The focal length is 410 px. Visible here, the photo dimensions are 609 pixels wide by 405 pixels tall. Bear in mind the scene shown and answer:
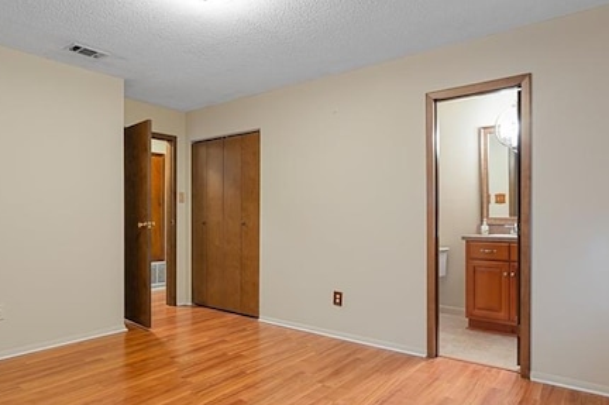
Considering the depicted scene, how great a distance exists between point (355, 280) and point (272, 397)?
1505 millimetres

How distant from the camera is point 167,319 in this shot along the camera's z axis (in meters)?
4.40

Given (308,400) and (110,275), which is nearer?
(308,400)

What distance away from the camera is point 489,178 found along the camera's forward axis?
15.5 feet

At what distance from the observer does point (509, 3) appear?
2.70m

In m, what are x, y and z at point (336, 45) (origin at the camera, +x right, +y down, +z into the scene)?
(0.24, -1.22, 3.30)

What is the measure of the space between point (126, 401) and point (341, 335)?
2.01 metres

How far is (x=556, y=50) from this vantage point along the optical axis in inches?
115

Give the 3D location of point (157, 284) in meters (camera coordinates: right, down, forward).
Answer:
(-2.36, 1.31, 6.38)

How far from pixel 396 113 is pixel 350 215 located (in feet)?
3.19

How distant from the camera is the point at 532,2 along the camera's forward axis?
8.82 feet

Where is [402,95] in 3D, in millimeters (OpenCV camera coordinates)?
(813, -893, 3553)

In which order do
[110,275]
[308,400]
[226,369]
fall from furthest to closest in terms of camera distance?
[110,275] → [226,369] → [308,400]

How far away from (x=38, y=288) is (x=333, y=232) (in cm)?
263

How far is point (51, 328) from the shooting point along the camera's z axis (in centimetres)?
340

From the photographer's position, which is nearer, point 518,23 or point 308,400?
point 308,400

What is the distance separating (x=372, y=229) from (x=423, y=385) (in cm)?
137

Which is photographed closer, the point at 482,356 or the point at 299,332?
the point at 482,356

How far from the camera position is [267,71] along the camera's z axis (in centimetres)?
386

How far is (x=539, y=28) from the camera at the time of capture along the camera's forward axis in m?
2.97

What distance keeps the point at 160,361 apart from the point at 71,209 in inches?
63.8

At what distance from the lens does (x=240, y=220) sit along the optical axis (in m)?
4.74

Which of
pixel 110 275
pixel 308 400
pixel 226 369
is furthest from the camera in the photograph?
pixel 110 275
